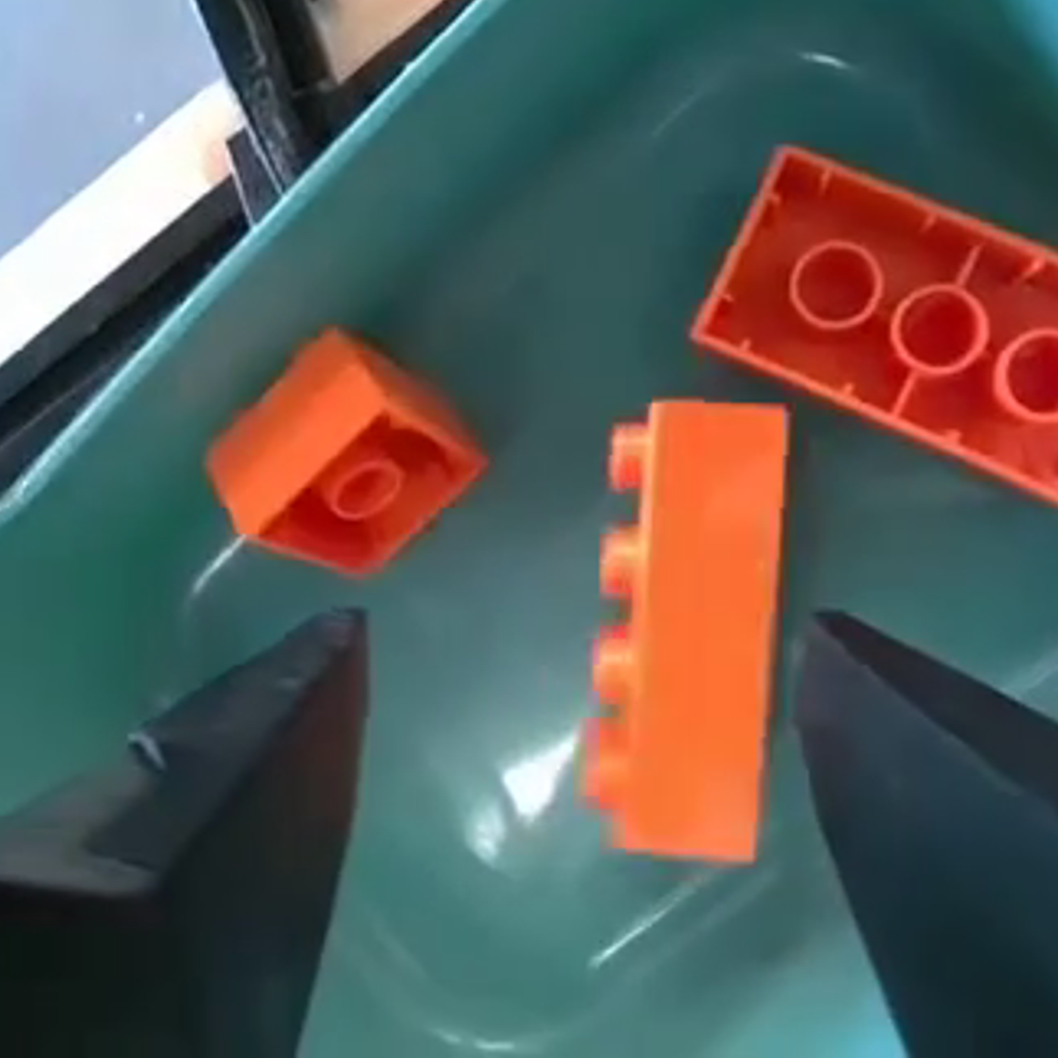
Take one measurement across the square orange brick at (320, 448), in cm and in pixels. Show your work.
True size ≈ 3.5 cm
Opposite edges: (265, 396), (412, 537)
Apparent size = √((412 - 265)² + (537 - 396)²) = 204 px
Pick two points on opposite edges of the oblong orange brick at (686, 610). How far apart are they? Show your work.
True size ≈ 6.7 cm
Opposite edges: (664, 857), (706, 404)
Apparent size = √((706 - 664)² + (857 - 404)²) = 455 px
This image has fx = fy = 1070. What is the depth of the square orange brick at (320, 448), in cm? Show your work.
Distance from the camera = focal length × true size / apparent size = 1070 × 3.5 / 204 = 18.4 cm
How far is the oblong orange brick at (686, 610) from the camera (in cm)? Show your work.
Distance from the camera = focal length × true size / apparent size = 1070 × 6.7 / 455 = 15.8 cm
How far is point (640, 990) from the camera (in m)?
0.19
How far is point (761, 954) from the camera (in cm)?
18.9
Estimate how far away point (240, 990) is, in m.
0.07
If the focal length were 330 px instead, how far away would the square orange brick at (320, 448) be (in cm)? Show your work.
Distance from the camera = focal length × true size / apparent size = 330 × 3.5 / 204 = 5.7 cm
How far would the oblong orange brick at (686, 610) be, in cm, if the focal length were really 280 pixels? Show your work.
Distance from the camera = focal length × true size / apparent size = 280 × 6.7 / 455 = 4.1 cm
